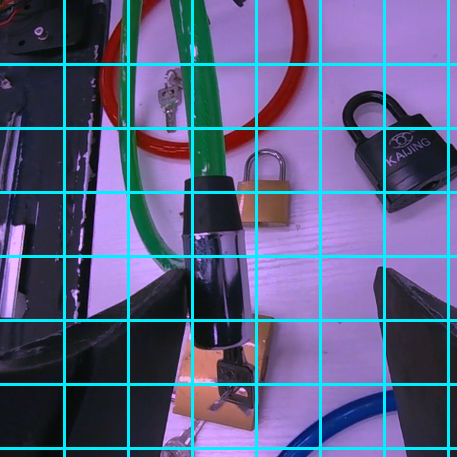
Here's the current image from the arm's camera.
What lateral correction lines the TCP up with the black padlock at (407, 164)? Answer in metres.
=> Right by 0.079m.
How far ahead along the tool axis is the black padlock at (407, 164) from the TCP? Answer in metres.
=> 0.116m.
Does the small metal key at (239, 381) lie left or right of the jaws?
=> Left.
